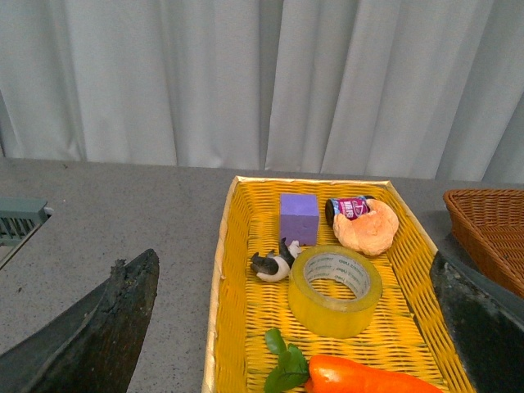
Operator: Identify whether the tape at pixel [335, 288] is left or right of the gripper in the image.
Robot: right
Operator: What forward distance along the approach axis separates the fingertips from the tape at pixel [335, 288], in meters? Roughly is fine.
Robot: 0.25 m
